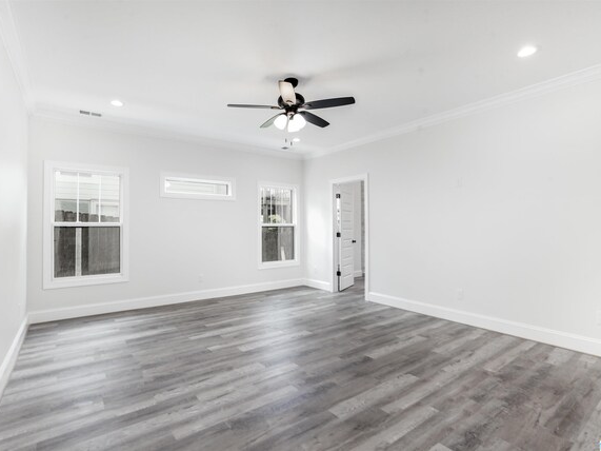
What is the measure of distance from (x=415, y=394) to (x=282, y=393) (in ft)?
3.35

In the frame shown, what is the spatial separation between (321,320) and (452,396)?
82.1 inches

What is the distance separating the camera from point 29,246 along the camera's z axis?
13.4 feet

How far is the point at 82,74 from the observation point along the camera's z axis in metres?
3.17

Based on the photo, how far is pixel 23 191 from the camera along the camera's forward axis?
3.67 m

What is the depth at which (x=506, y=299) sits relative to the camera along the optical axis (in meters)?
3.91

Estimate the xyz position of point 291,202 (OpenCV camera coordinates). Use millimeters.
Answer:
(-216, -493, 6926)

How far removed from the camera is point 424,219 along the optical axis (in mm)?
4772

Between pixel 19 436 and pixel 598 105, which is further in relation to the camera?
pixel 598 105

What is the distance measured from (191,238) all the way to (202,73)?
2.97m

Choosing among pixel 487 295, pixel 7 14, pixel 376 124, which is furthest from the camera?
pixel 376 124

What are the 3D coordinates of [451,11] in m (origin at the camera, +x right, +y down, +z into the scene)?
(1.09, -1.56, 2.35)

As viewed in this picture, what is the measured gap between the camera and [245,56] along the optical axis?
9.53 ft

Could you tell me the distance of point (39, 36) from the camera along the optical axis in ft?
8.36

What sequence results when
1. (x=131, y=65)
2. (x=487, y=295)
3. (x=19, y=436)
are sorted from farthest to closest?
(x=487, y=295) > (x=131, y=65) > (x=19, y=436)

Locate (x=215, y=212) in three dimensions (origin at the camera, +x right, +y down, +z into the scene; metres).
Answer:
(-1.55, -0.24, 5.71)

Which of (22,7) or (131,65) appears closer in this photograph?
(22,7)

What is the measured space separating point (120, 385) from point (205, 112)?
3.33m

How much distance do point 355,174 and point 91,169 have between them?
13.9 ft

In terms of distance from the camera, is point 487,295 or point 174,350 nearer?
point 174,350

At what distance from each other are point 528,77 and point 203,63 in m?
3.34

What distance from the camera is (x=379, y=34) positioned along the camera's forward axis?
2622mm

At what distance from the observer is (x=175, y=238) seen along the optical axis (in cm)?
526
